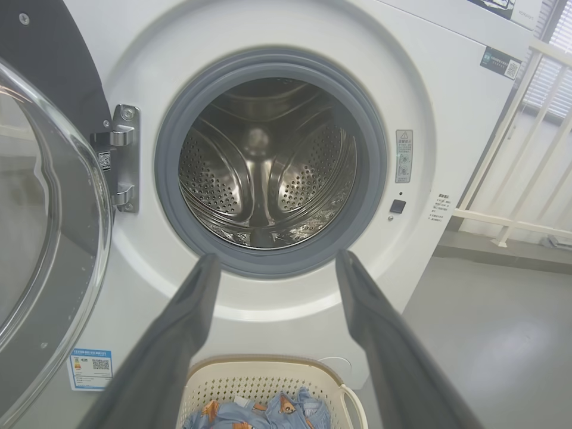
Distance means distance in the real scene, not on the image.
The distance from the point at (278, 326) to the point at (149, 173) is 12.8 inches.
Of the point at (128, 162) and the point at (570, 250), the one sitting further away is the point at (570, 250).
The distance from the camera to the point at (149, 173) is 14.6 inches.
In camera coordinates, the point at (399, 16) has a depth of 12.8 inches.
